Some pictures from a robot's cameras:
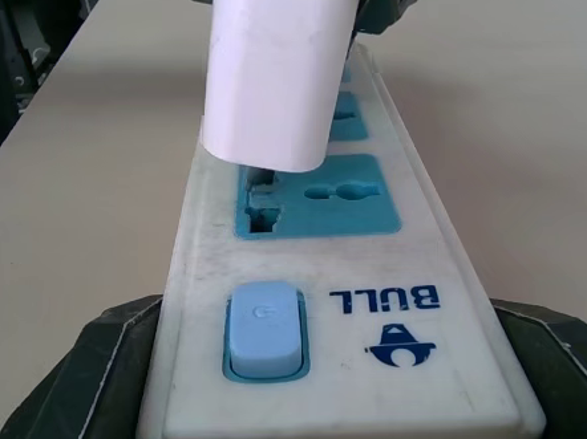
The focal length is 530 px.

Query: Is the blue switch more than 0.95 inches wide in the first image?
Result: No
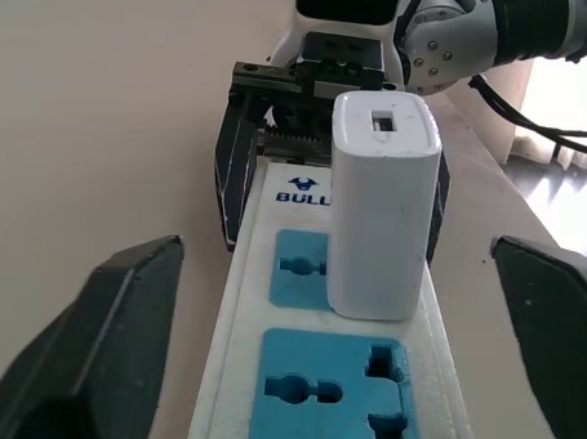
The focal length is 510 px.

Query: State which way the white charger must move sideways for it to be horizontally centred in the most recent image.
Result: Left
